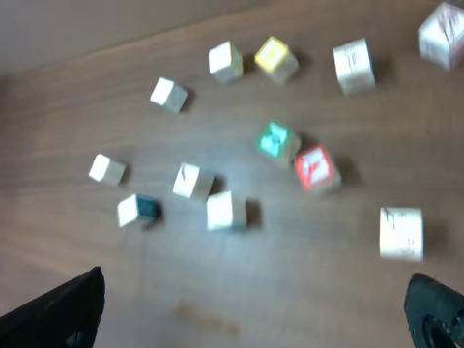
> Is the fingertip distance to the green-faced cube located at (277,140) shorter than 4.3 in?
no
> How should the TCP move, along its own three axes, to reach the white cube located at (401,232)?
right: 4.3 in / down: 2.6 in / forward: 4.9 in
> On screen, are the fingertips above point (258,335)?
yes
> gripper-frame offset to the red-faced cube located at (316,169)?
right: 2.1 in / down: 1.6 in / forward: 7.2 in
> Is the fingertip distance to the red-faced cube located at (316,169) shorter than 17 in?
yes
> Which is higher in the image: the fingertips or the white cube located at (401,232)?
the white cube located at (401,232)
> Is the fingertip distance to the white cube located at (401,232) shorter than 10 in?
yes
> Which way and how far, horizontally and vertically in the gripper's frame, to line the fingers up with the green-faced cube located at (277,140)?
right: 0.8 in / down: 1.0 in
